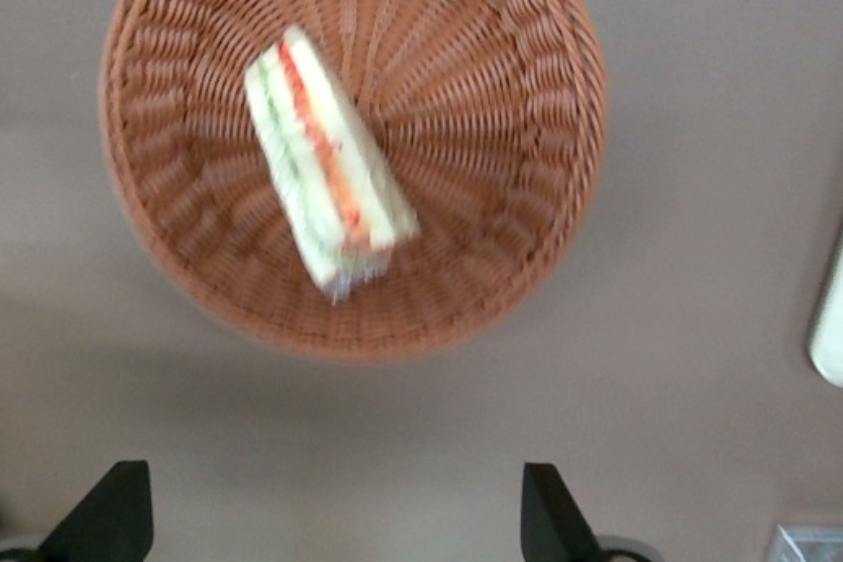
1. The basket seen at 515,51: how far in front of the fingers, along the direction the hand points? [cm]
25.2 cm
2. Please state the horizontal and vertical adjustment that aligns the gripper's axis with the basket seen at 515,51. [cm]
right by 9.2 cm, up by 14.7 cm
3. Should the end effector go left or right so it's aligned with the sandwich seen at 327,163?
left
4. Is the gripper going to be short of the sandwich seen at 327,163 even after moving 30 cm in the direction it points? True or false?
false
